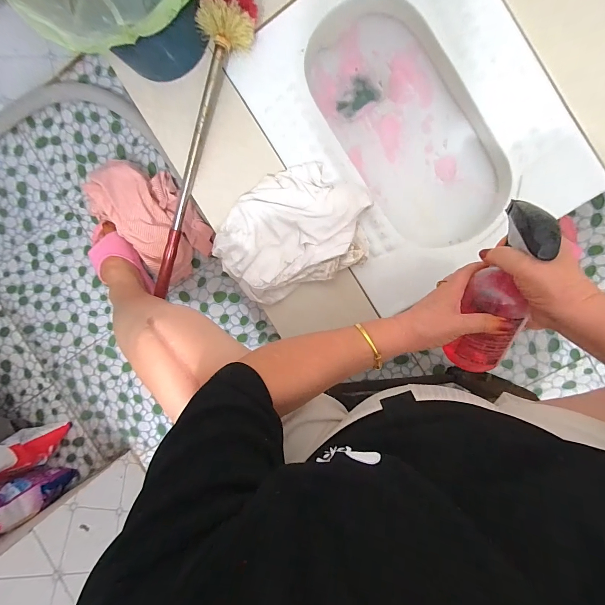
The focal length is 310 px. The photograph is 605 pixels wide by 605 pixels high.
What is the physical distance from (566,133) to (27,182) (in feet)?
3.760

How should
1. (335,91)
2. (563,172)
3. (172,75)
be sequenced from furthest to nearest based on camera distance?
(335,91), (172,75), (563,172)

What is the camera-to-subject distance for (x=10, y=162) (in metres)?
0.767

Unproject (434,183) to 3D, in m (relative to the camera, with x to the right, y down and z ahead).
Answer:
(0.268, -0.242, 0.640)

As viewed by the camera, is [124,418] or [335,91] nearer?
[335,91]

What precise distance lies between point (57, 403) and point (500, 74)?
1.192 m

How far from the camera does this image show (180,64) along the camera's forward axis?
1.899 feet

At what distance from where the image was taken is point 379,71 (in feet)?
2.277

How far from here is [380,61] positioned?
686mm

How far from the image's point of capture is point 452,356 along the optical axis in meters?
0.413

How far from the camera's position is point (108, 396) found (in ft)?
2.624

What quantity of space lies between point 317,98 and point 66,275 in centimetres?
74.0

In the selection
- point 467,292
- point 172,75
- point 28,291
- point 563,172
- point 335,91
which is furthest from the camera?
point 28,291

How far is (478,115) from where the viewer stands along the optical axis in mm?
553

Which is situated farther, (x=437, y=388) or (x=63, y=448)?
(x=63, y=448)

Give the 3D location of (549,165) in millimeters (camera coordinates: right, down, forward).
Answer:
(422, -233, 537)

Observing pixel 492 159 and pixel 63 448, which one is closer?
pixel 492 159

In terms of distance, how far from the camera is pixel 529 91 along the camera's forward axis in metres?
0.530

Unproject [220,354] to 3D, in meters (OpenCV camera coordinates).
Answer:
(-0.103, 0.065, 0.392)

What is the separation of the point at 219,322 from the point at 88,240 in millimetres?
377

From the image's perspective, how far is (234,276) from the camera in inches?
23.31

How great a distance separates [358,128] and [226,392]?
62.6 centimetres

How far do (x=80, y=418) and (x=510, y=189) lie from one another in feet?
3.598
